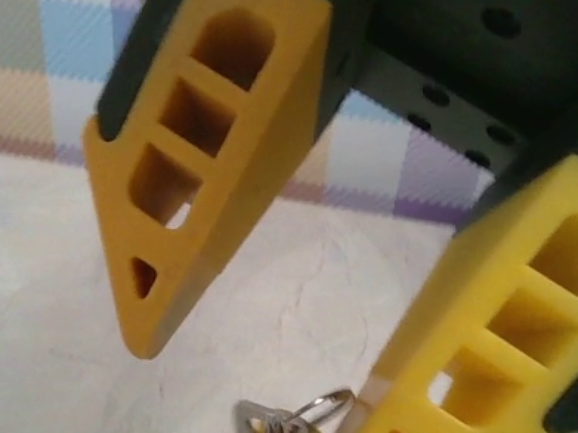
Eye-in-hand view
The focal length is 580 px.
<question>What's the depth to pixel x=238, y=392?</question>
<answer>Estimated at 37.8 cm.</answer>
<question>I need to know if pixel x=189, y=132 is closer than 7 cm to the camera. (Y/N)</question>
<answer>N</answer>
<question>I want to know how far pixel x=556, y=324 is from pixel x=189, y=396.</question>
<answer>About 32.3 cm.</answer>
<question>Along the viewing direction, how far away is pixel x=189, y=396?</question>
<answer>37.1 cm, roughly.</answer>
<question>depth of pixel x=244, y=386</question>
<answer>About 38.5 cm from the camera.</answer>
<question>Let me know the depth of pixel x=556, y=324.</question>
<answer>Approximately 8.3 cm.</answer>
